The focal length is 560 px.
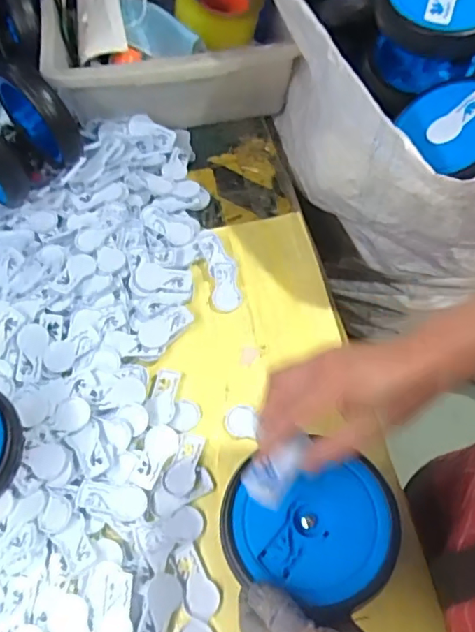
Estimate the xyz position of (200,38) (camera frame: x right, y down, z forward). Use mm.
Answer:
(-48, -359, 732)

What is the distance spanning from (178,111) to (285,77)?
0.496 feet

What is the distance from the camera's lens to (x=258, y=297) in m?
0.66

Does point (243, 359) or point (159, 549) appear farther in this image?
point (243, 359)

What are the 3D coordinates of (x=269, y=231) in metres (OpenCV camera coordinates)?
(0.041, -0.107, 0.714)

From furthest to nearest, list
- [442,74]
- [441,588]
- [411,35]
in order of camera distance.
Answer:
[442,74]
[411,35]
[441,588]

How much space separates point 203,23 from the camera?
73.9 cm

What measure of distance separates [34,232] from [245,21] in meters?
0.39

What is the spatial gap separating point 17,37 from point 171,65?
0.27 m

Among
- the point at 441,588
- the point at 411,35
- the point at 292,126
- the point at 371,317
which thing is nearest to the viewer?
the point at 441,588

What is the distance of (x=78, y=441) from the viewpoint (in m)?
0.56

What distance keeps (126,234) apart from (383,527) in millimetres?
448

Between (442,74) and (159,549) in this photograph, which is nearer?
(159,549)

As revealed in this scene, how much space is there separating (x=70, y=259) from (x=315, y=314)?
0.29 m

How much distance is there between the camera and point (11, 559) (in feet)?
1.67

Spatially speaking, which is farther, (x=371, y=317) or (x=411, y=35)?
(x=371, y=317)

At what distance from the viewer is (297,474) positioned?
0.40 meters

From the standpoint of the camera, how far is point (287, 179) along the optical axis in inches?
30.27

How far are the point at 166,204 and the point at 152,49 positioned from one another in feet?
0.75

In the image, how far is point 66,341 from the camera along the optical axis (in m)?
0.62

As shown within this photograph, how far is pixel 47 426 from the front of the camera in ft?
1.84

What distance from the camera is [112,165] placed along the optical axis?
0.74 m

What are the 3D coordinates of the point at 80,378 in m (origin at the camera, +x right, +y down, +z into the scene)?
(-0.164, 0.066, 0.586)
